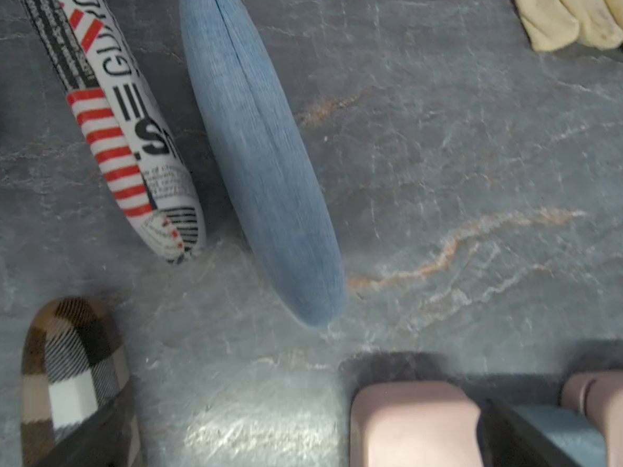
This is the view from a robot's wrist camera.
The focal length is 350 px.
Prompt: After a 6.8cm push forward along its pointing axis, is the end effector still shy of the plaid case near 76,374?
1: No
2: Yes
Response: 1: No

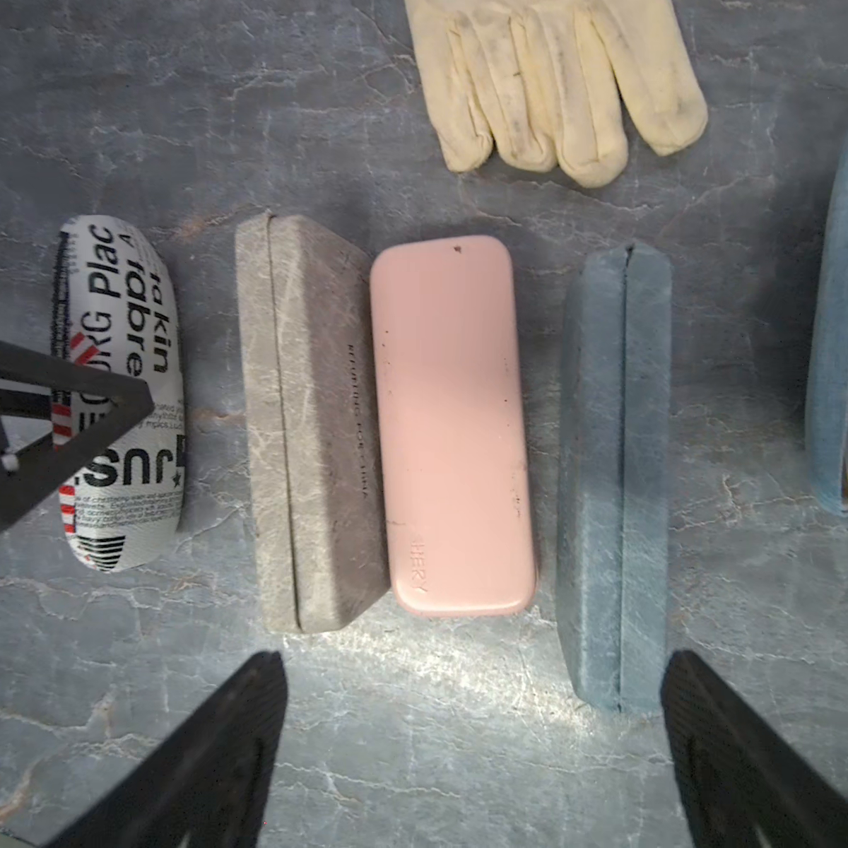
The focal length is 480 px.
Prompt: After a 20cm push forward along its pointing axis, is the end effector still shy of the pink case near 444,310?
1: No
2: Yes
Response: 1: No

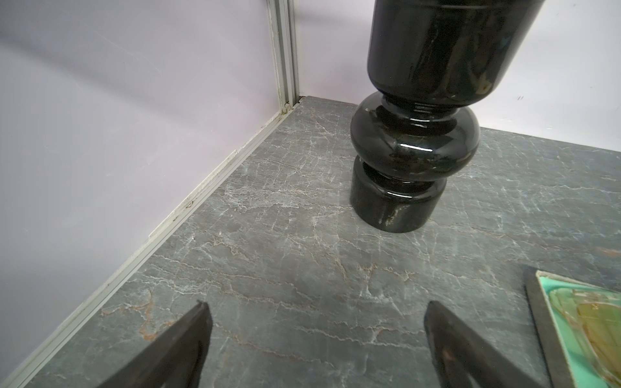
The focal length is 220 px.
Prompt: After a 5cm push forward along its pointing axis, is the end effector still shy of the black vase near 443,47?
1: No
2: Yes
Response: 2: Yes

